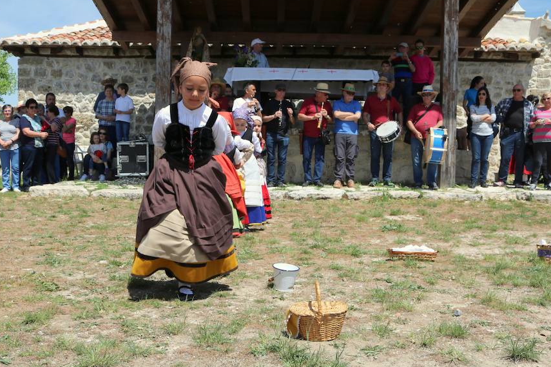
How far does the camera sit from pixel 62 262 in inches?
227

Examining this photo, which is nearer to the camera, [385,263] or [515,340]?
[515,340]

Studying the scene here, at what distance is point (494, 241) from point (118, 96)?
9.04 metres

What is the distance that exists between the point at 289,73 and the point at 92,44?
16.5ft

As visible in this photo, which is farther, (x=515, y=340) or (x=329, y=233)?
(x=329, y=233)

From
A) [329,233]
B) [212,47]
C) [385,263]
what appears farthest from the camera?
[212,47]

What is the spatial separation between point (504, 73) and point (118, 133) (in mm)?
9029

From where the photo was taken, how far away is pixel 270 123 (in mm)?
11078

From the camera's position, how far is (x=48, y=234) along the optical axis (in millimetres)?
7187

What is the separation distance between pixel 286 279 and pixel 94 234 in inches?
131

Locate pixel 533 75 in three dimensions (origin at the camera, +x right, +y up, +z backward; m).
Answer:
(6.20, 2.60, -14.64)

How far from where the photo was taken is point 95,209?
912 centimetres

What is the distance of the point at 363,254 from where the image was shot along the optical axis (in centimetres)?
631

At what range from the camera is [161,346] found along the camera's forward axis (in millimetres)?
3633

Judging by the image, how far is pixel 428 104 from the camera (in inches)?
428

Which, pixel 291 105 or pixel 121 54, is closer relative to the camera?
pixel 291 105

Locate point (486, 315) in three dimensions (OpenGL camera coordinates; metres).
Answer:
(1.48, -0.92, -4.27)

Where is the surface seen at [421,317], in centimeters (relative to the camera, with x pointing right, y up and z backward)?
(101, -93, -422)

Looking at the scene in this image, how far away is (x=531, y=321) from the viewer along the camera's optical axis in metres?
4.13

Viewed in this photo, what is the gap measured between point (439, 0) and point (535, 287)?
9172mm

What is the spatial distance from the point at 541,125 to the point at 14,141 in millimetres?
9342

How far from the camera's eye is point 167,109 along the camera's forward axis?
481 cm

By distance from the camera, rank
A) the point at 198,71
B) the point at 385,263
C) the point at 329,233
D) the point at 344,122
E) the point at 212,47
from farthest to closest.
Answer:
the point at 212,47
the point at 344,122
the point at 329,233
the point at 385,263
the point at 198,71
